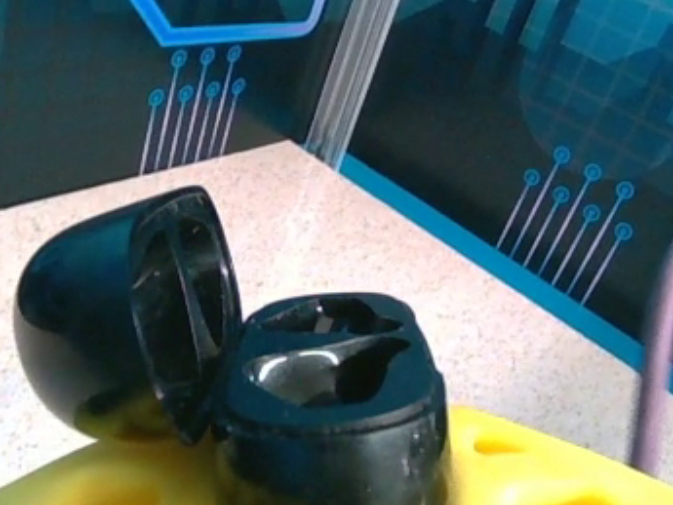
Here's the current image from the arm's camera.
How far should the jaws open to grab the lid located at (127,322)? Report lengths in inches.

1.0

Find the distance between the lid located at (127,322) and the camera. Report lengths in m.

0.069

